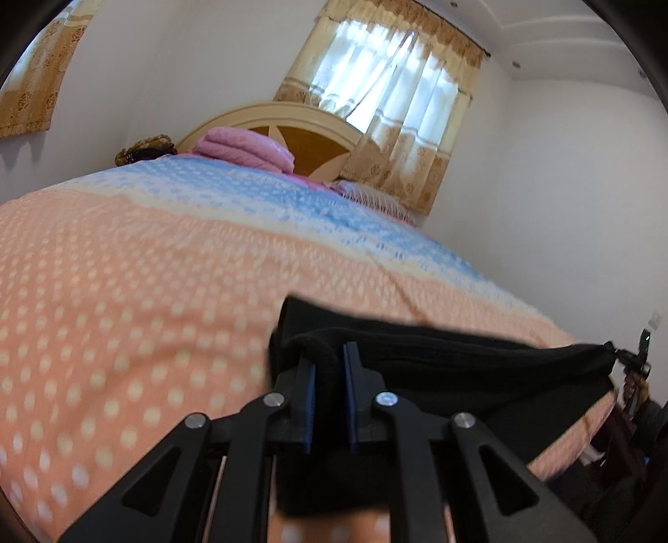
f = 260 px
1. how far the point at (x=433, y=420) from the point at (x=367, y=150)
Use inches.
Best guess: 76.0 inches.
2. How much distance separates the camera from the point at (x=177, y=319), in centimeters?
Approximately 15.7 centimeters.
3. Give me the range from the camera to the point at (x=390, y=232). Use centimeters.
Looks like 91.2 centimeters.
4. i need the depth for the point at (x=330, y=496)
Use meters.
I'd say 0.089 meters.
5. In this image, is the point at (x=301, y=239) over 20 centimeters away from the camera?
yes
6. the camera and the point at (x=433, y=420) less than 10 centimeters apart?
yes
